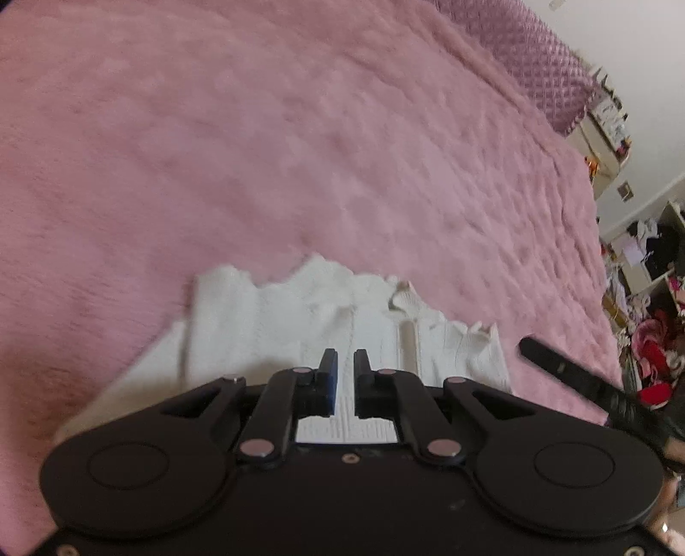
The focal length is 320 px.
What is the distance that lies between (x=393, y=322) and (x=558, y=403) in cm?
33.3

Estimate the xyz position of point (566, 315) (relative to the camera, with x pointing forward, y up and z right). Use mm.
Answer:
(529, -77, 425)

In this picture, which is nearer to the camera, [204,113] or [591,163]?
[204,113]

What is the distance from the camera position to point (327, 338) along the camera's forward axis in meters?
0.226

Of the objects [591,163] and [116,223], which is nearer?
[116,223]

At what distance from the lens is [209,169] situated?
0.240 m

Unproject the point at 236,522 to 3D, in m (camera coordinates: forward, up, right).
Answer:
(0.039, -0.041, -0.020)

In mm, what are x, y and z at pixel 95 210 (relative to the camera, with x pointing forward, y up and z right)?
(166, 47, -181)

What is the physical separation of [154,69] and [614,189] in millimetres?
2275

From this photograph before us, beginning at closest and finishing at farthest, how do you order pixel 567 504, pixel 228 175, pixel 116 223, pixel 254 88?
pixel 567 504
pixel 116 223
pixel 228 175
pixel 254 88

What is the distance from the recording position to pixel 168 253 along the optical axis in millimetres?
190

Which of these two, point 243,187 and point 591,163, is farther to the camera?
point 591,163

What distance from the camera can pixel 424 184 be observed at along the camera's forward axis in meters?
0.444

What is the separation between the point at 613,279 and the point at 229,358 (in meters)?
1.289

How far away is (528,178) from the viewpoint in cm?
73.5

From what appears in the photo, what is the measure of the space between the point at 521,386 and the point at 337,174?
1.132ft

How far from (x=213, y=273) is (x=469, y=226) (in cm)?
38.9

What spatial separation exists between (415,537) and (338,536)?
12mm

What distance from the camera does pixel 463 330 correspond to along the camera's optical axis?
0.326 meters

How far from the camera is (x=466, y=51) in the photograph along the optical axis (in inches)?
30.87

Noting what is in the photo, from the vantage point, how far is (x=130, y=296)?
0.531ft

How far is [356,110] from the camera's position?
444 millimetres

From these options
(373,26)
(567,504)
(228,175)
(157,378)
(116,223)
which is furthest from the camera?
(373,26)
